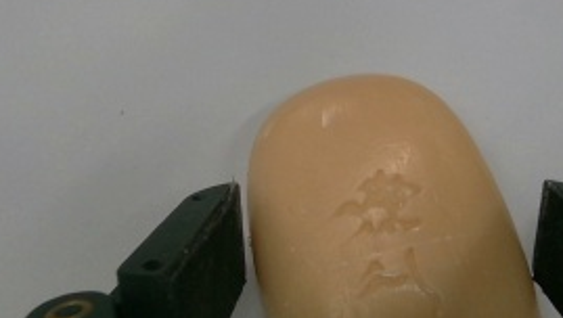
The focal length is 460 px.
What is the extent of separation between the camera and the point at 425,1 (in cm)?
14.1

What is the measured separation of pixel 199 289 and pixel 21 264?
0.071m

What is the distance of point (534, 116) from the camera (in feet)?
0.400

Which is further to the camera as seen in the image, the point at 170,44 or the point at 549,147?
the point at 170,44

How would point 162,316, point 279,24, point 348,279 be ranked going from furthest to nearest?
point 279,24 → point 348,279 → point 162,316

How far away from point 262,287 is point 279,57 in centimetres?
7.6

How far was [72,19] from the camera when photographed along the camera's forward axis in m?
0.152

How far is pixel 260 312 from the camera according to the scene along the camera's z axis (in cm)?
10.8

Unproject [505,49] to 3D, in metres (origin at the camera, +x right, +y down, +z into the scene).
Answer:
(0.068, -0.033, 0.131)

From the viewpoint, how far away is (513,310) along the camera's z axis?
0.085m

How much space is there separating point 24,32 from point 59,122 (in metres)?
0.035

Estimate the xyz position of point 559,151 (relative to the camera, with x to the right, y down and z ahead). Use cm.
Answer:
(7.7, -0.2, 11.7)

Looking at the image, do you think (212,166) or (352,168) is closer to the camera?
(352,168)

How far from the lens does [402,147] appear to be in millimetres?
100

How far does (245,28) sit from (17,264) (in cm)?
9.0

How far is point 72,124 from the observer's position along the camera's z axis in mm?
138

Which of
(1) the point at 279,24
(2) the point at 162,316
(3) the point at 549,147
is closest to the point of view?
(2) the point at 162,316

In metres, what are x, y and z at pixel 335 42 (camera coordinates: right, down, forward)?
(0.017, -0.035, 0.139)

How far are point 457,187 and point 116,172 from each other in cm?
9.0

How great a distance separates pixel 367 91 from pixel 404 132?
1.5 centimetres

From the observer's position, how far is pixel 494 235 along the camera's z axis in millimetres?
91

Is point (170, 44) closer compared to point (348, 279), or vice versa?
point (348, 279)

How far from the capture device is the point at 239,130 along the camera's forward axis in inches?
5.15
